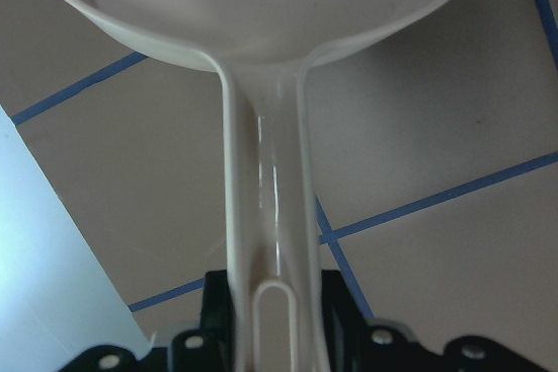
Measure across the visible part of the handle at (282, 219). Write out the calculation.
Physical span ~ 2.8 cm
Opposite edges: (226, 223), (315, 217)
Span in the image = sqrt((315 - 226)**2 + (223 - 217)**2) = 89 px
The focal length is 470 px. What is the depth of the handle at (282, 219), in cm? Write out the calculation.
Distance from the camera = focal length * physical span / span in the image = 470 * 2.8 / 89 = 14.8 cm
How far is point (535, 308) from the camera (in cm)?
45.5
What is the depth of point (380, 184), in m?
0.437
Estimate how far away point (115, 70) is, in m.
0.435
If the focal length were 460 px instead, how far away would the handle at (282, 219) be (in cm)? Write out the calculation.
Distance from the camera = focal length * physical span / span in the image = 460 * 2.8 / 89 = 14.5 cm
